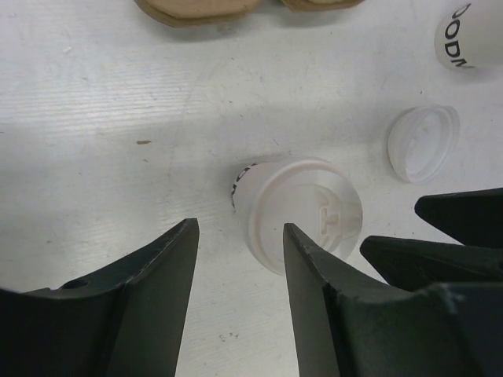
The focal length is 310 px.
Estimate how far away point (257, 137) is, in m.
0.314
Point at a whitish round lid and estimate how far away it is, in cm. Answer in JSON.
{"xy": [423, 137], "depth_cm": 35.2}
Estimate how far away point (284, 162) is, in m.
0.214
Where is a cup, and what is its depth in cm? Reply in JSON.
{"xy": [304, 192], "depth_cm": 20.9}
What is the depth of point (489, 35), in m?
0.292
